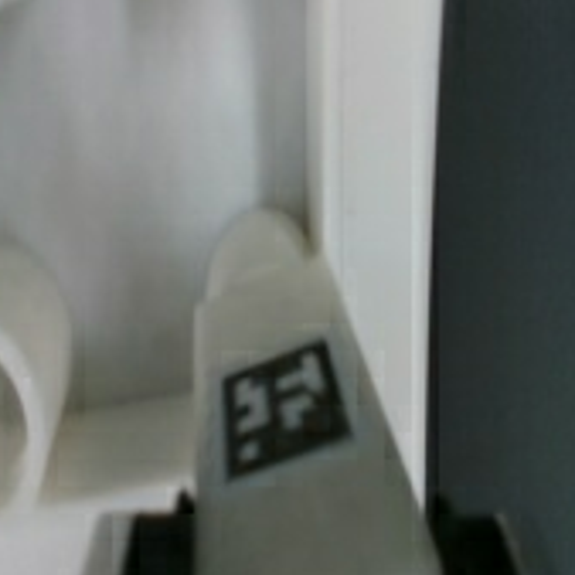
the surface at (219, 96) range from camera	14.1 cm
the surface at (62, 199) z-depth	14.3 cm
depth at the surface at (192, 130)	14.2 cm
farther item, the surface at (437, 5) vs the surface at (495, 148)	the surface at (495, 148)
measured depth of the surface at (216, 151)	14.3 cm
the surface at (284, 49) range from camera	13.9 cm
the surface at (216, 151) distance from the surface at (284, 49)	2.4 cm
